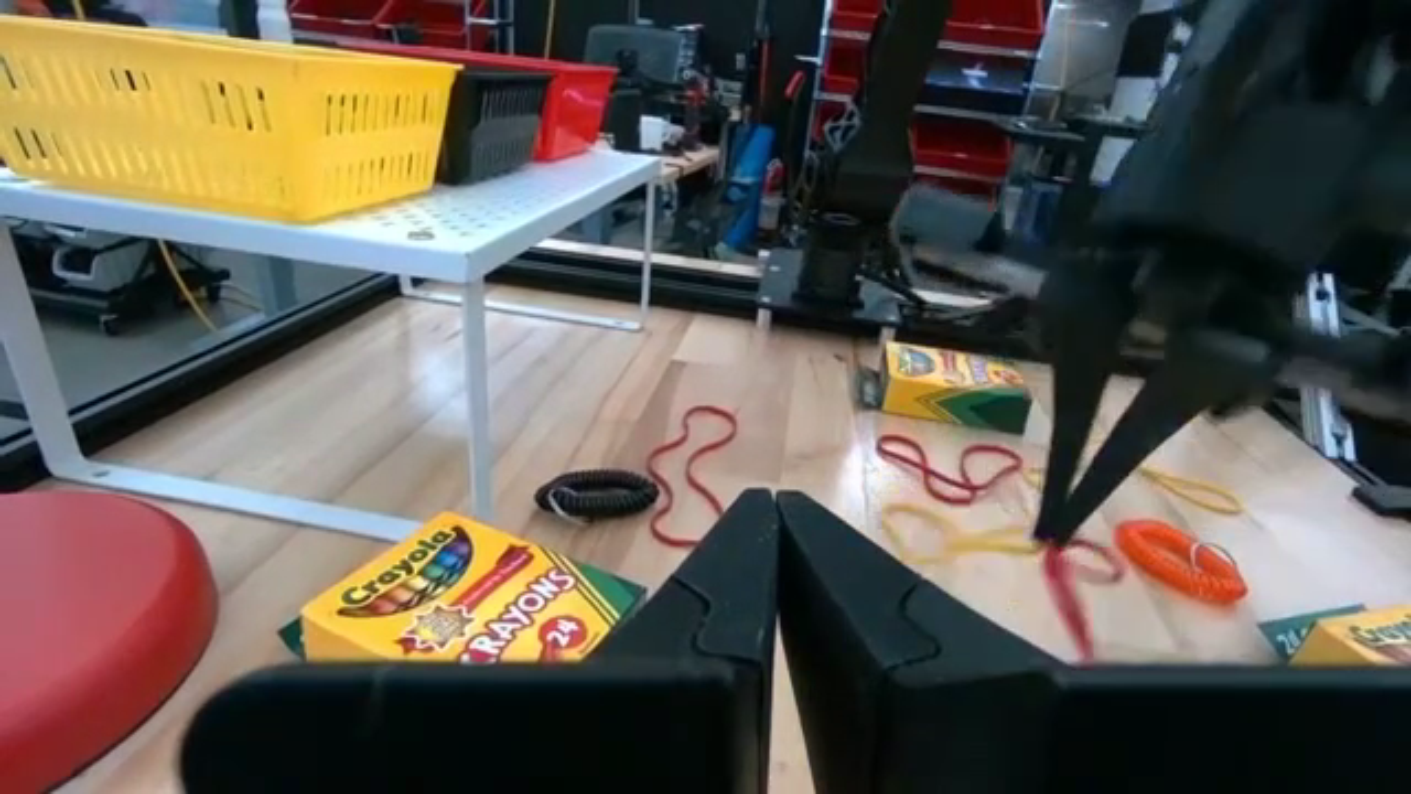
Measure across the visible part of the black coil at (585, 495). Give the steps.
Real size: about 5.9 cm
Endpoints: (536, 495), (658, 495)
Apparent size = 658 - 536 = 122 px
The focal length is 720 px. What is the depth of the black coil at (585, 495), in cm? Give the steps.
Distance from the camera = focal length * real size / apparent size = 720 * 5.9 / 122 = 34.8 cm
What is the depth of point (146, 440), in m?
0.370
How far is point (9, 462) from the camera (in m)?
0.316
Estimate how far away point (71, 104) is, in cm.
25.5
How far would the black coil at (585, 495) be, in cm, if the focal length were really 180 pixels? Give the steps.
Distance from the camera = focal length * real size / apparent size = 180 * 5.9 / 122 = 8.7 cm
